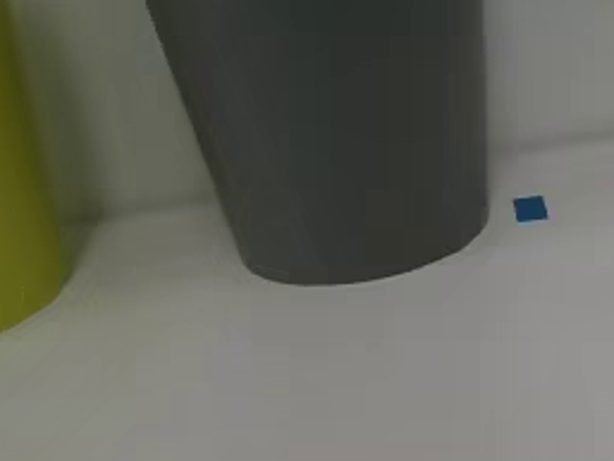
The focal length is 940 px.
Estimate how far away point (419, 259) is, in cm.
53.1
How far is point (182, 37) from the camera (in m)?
0.470
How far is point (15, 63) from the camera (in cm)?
52.7
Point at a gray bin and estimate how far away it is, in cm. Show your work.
Pixel: (333, 56)
Edges: (173, 76), (482, 25)
Size in the image = √((482 − 173)² + (76 − 25)²) = 313 px
Actual size ≈ 16.7 cm
Depth = focal length × actual size ÷ size in the image = 940 × 16.7 ÷ 313 = 50.2 cm
